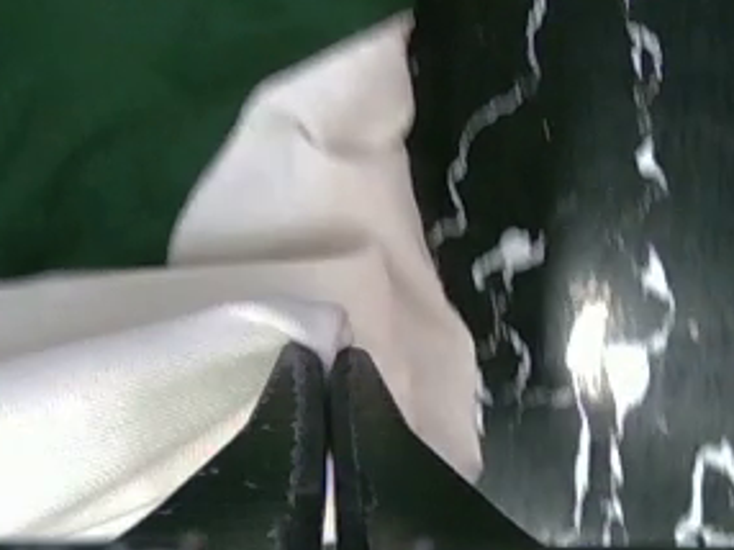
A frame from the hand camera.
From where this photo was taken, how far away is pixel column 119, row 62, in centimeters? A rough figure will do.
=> Roughly 30 centimeters.
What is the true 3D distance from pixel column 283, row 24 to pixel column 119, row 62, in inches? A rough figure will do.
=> About 2 inches, straight-line.
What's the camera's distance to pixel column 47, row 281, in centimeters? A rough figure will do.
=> Depth: 29 centimeters.
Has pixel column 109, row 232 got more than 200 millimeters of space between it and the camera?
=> Yes
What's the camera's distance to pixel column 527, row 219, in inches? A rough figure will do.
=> The camera is 12 inches from pixel column 527, row 219.
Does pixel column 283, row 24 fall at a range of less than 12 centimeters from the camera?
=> No
